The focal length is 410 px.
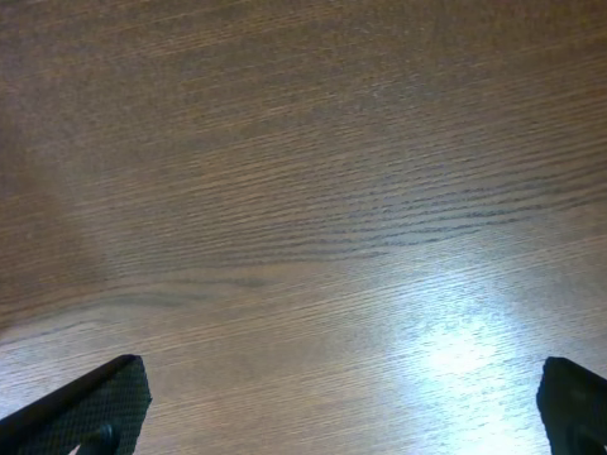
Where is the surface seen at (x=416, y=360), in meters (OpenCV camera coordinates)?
(0.074, 0.087, 0.263)

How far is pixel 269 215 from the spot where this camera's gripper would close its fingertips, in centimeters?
14.7

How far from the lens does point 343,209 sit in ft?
0.759

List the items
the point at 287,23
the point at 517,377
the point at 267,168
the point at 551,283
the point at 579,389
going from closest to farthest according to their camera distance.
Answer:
the point at 579,389, the point at 287,23, the point at 267,168, the point at 551,283, the point at 517,377

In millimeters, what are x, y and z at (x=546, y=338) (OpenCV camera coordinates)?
(161, 73, 257)

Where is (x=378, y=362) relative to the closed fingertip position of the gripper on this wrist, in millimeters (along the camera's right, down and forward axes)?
(41, 53, 169)

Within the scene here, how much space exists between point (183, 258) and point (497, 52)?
0.204 m

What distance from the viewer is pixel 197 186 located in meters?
0.228

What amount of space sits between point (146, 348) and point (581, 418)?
0.242 m

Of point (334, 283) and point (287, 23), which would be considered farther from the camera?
point (334, 283)

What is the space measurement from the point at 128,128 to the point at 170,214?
4.9 centimetres

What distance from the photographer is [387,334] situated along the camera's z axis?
0.842ft

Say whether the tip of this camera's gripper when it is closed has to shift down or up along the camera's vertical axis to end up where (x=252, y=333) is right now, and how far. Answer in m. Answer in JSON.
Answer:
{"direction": "down", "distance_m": 0.031}

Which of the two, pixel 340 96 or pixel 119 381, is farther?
pixel 340 96

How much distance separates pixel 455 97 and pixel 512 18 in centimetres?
4.7

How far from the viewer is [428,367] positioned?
0.264 m

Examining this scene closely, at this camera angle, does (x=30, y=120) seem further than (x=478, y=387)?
No

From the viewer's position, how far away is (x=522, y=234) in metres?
0.235

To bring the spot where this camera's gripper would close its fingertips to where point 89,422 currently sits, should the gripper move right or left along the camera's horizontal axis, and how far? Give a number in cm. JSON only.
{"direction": "left", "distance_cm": 4.7}

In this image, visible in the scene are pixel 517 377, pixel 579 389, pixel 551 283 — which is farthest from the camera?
pixel 517 377

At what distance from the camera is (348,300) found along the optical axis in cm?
24.9

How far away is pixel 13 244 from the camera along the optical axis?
24.0 centimetres

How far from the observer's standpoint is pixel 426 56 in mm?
205

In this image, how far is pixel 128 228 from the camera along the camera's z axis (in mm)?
236

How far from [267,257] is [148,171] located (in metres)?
0.079

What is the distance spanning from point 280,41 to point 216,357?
188 millimetres

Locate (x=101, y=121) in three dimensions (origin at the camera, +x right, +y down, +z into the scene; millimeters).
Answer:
(-103, -54, 218)
